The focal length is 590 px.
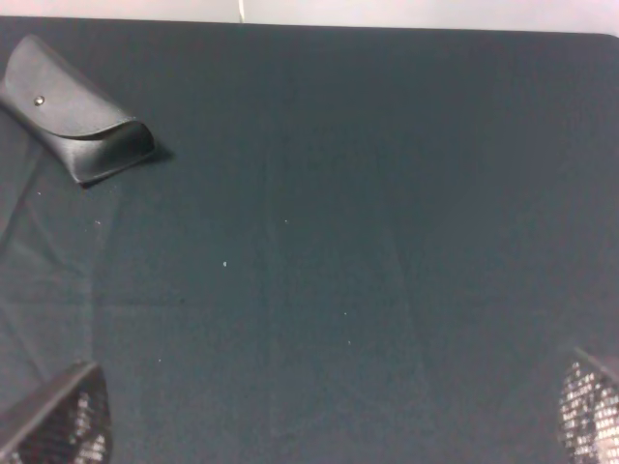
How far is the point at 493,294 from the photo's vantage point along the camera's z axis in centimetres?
43.5

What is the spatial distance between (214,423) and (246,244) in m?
0.142

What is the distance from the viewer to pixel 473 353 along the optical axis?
0.404m

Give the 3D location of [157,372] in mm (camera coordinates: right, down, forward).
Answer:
(-101, 92, 388)

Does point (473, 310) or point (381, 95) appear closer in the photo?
point (473, 310)

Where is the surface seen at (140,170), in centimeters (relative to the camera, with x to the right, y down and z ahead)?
(-14.6, -5.3, 50.6)

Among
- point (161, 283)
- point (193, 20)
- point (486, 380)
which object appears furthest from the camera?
point (193, 20)

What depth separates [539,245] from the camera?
466 millimetres

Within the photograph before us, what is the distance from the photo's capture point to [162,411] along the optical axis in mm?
372

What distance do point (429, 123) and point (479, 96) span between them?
68mm

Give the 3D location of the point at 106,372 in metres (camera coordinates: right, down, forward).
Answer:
(-0.133, 0.091, 0.387)

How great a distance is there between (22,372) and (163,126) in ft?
0.825

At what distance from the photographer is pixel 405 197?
1.622ft

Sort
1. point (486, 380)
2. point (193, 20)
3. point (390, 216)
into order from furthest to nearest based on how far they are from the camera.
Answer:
point (193, 20), point (390, 216), point (486, 380)

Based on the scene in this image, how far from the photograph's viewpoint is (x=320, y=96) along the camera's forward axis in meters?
0.578

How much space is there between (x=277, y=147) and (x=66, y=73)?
0.638ft

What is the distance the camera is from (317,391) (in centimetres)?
38.3

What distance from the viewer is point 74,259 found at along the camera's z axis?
17.47 inches

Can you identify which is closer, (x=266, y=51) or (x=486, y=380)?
(x=486, y=380)

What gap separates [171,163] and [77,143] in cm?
7.6

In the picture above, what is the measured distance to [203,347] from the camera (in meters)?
0.400

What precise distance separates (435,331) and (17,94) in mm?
412
